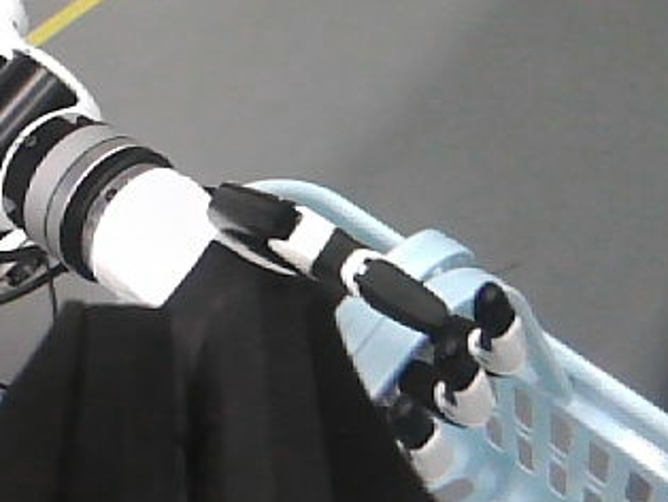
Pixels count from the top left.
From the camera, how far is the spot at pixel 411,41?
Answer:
The spot at pixel 411,41 appears at a camera distance of 78.0 inches.
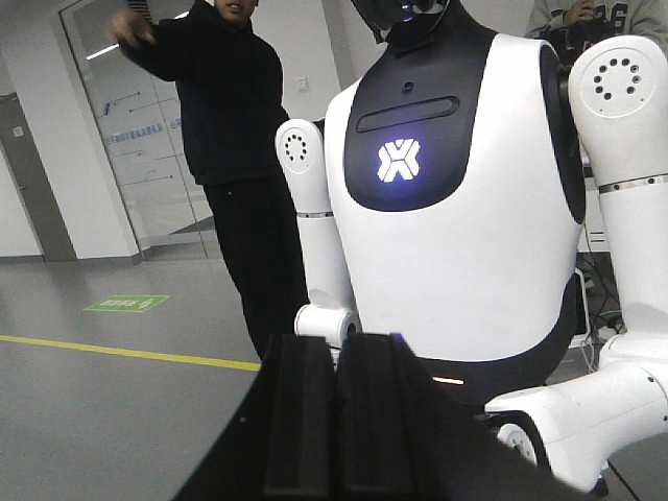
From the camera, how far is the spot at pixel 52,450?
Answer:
The spot at pixel 52,450 appears at a camera distance of 90.2 inches.
